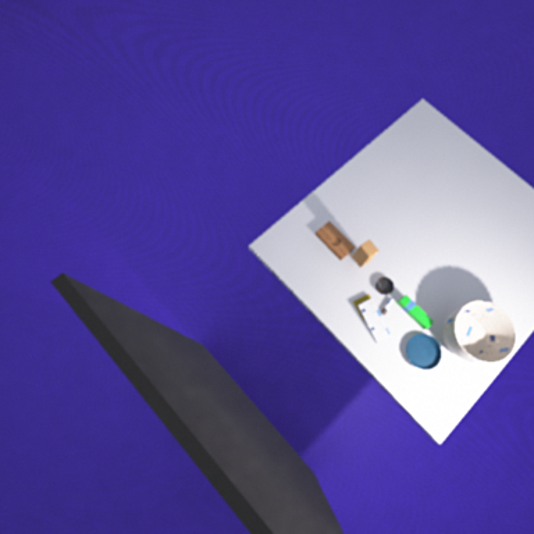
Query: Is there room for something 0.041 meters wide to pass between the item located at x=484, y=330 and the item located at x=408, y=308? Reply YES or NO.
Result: NO
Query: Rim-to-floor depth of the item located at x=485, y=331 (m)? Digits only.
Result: 0.098
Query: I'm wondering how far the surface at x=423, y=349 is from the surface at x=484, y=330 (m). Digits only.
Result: 0.183
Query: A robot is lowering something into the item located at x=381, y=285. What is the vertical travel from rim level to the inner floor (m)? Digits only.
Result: 0.014
